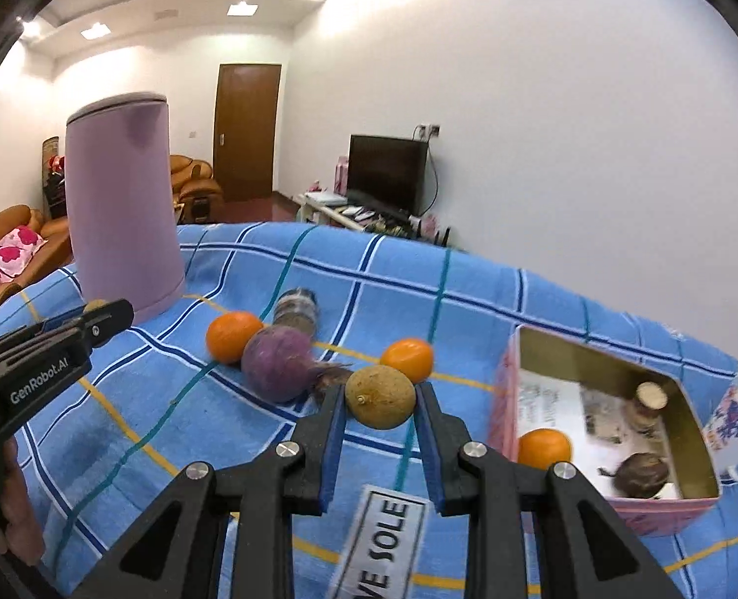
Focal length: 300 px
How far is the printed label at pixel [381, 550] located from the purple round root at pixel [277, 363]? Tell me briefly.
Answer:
About 124 mm apart.
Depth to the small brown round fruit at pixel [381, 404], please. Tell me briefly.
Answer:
Around 105 mm.
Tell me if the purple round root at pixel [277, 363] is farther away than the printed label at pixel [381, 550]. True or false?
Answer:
True.
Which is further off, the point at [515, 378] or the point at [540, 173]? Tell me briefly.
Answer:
The more distant is the point at [540, 173].
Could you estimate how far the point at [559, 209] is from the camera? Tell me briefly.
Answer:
1085 mm or so.
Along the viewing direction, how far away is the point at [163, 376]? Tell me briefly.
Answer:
Its depth is about 193 mm.
